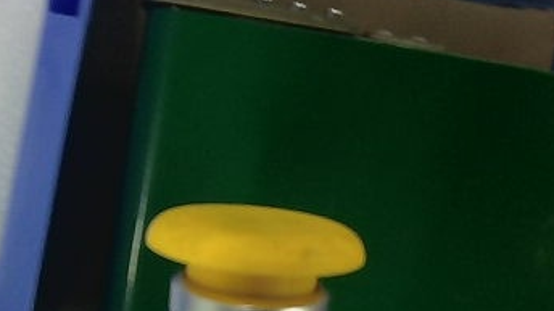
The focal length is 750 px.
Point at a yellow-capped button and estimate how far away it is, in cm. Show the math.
Position in the image: (240, 252)
Endpoints: (151, 247), (365, 259)
Size in pixels = √((365 - 151)² + (259 - 247)²) = 214 px
True size ≈ 3.9 cm
Distance from the camera = focal length · true size / size in pixels = 750 · 3.9 / 214 = 13.7 cm
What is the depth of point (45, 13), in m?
0.204
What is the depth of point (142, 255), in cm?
28.5
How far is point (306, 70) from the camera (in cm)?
28.5
